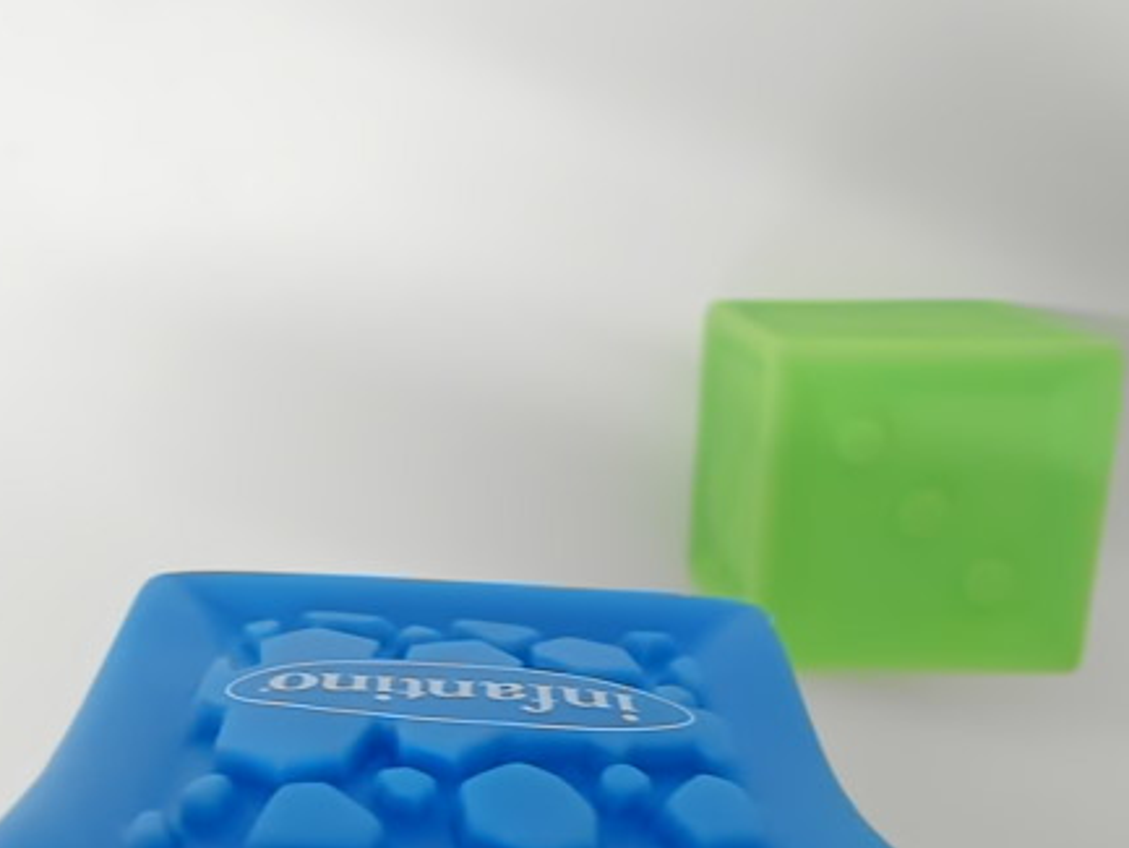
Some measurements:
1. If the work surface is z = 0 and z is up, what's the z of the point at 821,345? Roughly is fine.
2 inches.
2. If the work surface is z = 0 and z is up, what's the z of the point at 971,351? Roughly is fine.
2 inches.
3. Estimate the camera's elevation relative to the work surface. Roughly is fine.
10 inches.
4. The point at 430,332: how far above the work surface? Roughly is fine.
0 inches.
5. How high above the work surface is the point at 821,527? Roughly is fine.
2 inches.
